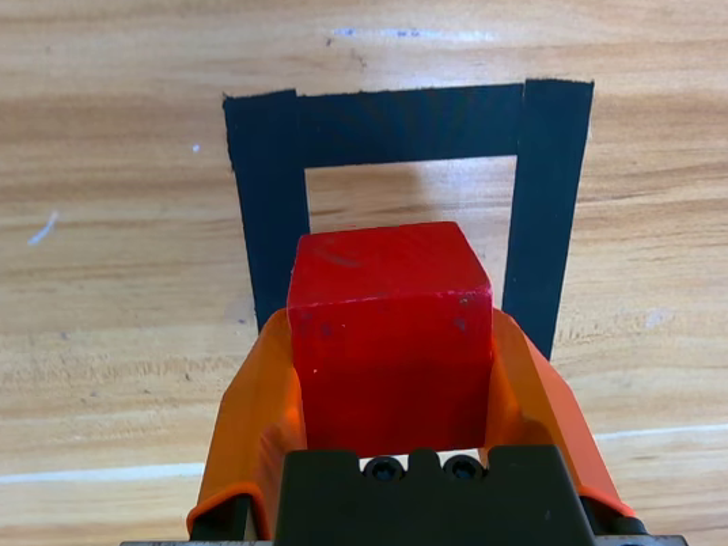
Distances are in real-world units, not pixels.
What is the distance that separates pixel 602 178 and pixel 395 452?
0.344 ft

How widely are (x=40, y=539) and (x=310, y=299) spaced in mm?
192

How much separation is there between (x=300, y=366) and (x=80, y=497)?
5.96 inches

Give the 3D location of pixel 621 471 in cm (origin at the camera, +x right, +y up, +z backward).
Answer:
(10.6, -8.2, -21.7)

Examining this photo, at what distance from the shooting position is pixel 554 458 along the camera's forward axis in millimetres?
79

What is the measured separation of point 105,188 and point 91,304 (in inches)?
1.57

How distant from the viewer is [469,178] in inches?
6.31

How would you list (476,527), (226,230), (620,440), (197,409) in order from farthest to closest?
(620,440)
(197,409)
(226,230)
(476,527)

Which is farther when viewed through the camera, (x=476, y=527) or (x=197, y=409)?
(x=197, y=409)

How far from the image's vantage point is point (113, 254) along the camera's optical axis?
16.2cm

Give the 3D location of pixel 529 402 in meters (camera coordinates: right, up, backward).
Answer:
(0.031, -0.024, -0.098)

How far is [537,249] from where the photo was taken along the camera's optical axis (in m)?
0.17

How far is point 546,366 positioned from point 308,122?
0.295 ft

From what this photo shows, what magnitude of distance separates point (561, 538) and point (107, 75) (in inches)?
5.78

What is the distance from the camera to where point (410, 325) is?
106mm

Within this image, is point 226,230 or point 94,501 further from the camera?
point 94,501

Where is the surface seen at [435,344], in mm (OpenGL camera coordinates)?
(14, -15, -108)

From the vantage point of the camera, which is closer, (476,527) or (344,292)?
(476,527)

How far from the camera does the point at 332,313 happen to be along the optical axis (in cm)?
10.5

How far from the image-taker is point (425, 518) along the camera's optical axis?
0.07m

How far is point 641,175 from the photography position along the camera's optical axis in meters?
0.16

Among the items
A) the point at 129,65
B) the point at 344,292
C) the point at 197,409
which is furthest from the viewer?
the point at 197,409

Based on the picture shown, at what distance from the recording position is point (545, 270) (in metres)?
0.17
